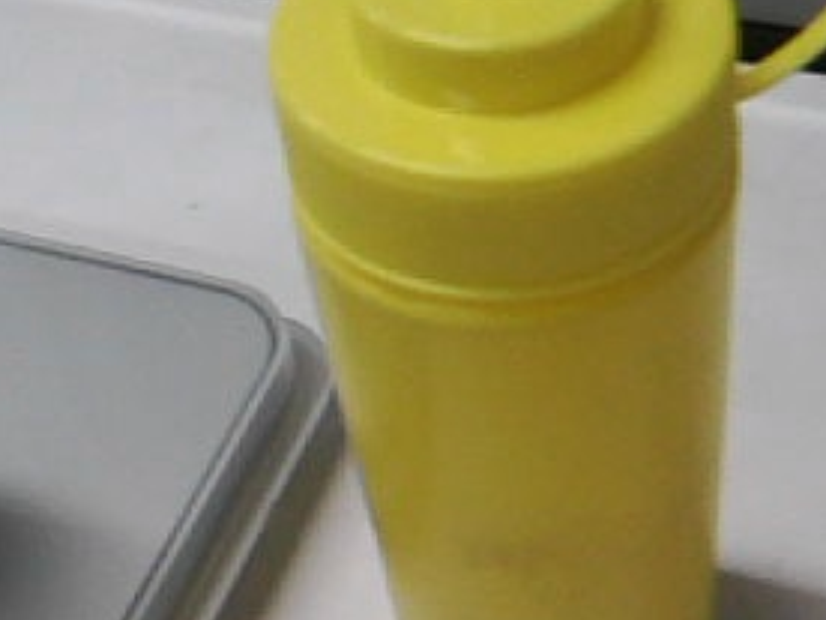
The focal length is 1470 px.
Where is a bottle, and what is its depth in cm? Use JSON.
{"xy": [504, 55], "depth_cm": 16.8}
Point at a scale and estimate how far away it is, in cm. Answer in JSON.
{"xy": [100, 423], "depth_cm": 31.7}
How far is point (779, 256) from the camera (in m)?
0.386
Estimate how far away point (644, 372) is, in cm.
19.7
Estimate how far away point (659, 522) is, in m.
0.228
